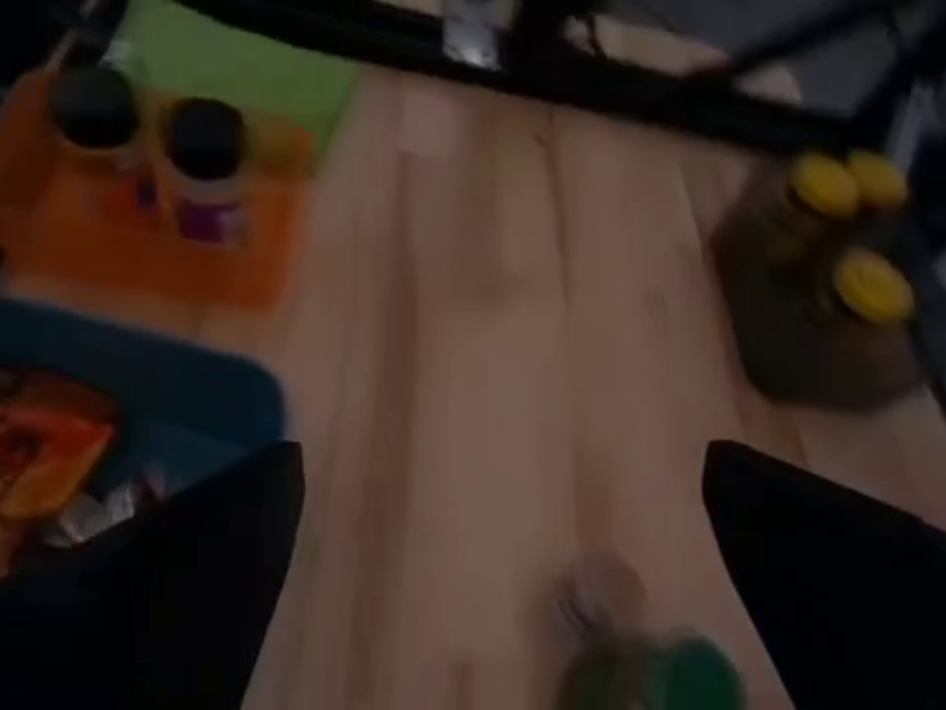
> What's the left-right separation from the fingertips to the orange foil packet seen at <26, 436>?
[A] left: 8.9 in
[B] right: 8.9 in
A
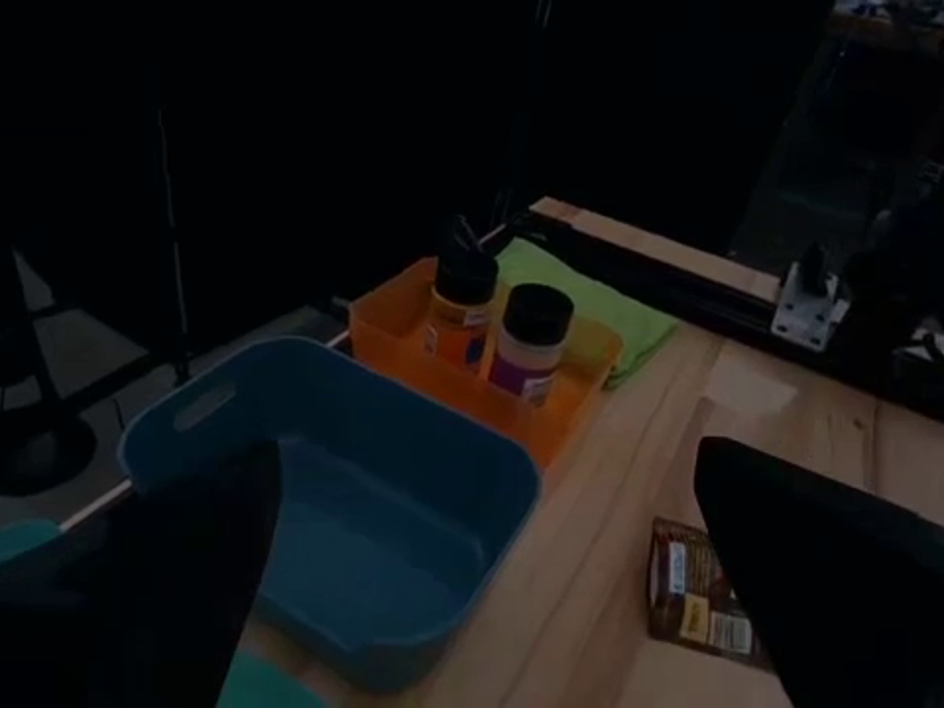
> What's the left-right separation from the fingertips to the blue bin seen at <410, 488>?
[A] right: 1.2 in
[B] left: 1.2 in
B
